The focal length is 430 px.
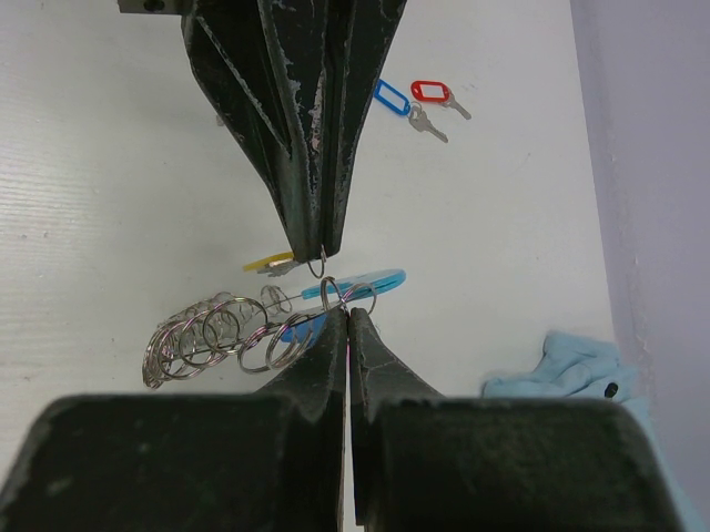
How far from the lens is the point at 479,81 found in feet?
1.63

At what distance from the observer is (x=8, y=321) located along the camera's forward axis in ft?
0.78

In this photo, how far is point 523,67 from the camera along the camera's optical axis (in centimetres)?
55.0

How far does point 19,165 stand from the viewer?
25.0 centimetres

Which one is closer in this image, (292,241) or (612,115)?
(292,241)

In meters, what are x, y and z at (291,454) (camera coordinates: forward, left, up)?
(0.035, 0.005, -0.015)

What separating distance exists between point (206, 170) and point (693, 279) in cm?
56.5

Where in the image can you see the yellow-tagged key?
(270, 262)

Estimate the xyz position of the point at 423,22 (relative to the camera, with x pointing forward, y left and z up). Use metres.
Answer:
(0.458, -0.073, 0.261)

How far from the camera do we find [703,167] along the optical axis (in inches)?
20.27

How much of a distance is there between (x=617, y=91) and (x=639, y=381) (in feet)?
1.31

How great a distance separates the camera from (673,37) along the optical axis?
54.7cm

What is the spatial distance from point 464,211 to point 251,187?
228 mm

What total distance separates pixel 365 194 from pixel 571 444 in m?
0.36

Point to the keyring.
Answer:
[211,333]

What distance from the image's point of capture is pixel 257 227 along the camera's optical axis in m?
0.32

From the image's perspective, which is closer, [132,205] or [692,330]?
[132,205]

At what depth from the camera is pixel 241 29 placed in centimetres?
12.2

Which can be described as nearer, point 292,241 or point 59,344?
point 292,241
